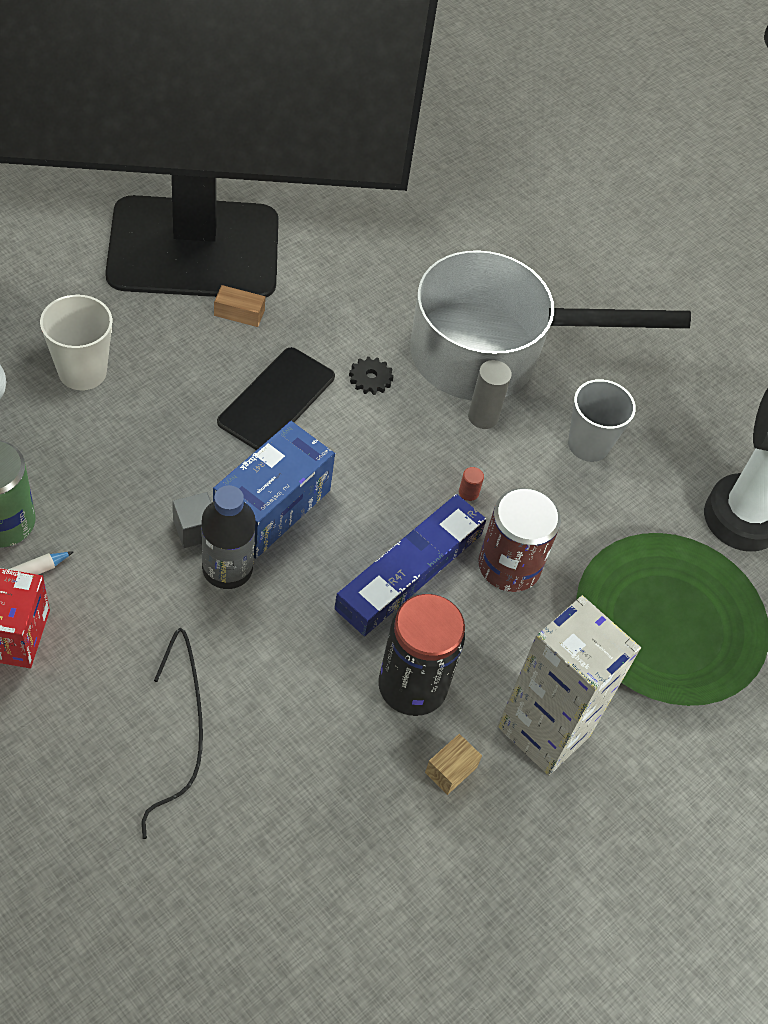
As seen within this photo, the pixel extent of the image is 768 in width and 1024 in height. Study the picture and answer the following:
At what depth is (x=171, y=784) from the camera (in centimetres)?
134.1

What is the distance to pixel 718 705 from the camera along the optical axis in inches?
57.49

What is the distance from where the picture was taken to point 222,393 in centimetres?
162.6

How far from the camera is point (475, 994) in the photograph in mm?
1259

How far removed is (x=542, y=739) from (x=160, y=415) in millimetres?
606

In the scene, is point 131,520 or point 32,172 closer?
point 131,520

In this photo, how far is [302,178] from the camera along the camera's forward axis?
1653 mm

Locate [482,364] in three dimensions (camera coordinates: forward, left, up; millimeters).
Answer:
(1584, -118, 177)

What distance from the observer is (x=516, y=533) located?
142.5 cm

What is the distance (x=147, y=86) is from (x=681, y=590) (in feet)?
2.791

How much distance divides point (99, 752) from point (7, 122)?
2.484 ft

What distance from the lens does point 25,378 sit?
1.606m

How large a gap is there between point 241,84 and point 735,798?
0.971m

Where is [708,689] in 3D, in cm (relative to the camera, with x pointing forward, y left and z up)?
(145.2, -35.6, -19.5)

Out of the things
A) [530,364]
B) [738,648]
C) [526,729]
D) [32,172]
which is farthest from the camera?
[32,172]

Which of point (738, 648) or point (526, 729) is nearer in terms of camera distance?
point (526, 729)

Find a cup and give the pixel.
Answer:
(78, 329)

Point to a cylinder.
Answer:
(471, 483)

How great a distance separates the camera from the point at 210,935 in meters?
1.262
